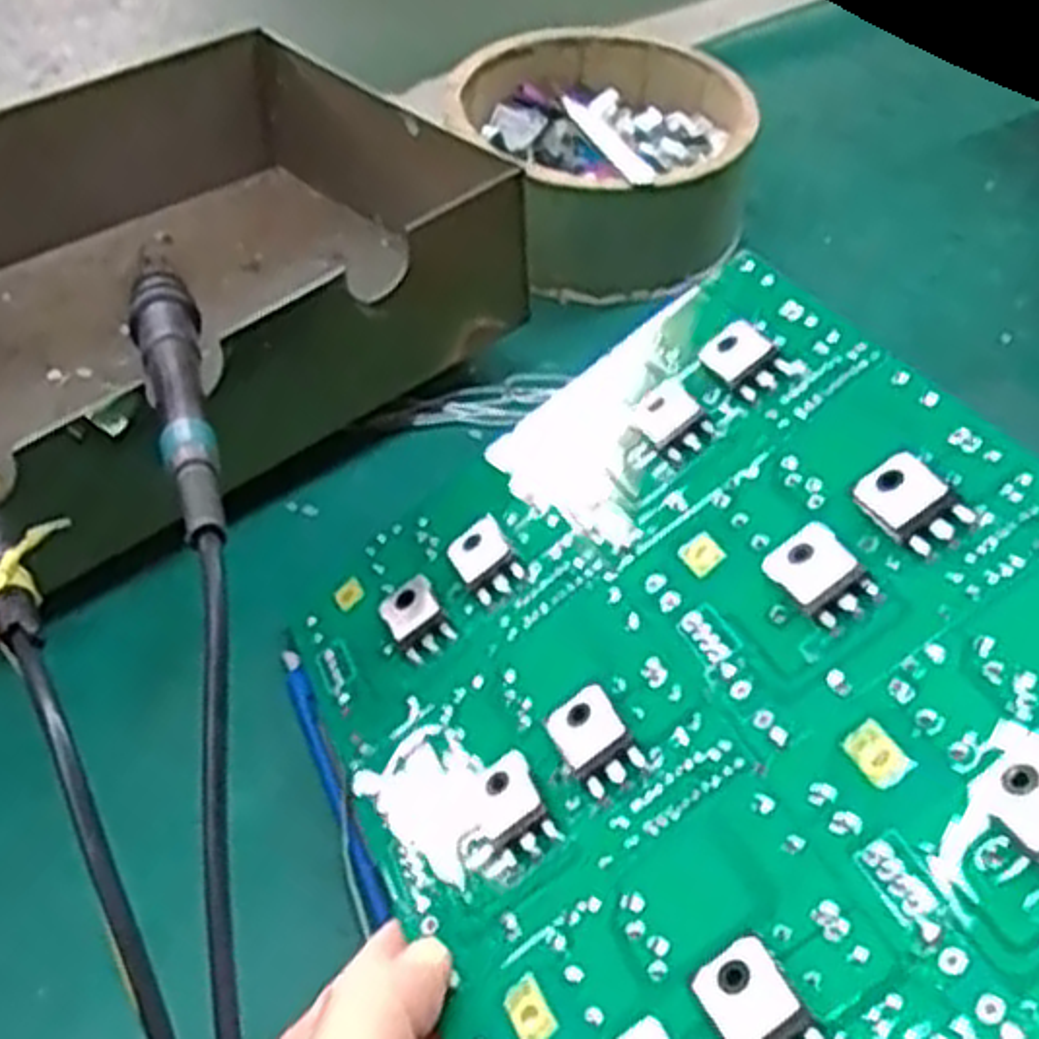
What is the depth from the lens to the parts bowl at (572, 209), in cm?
52.9
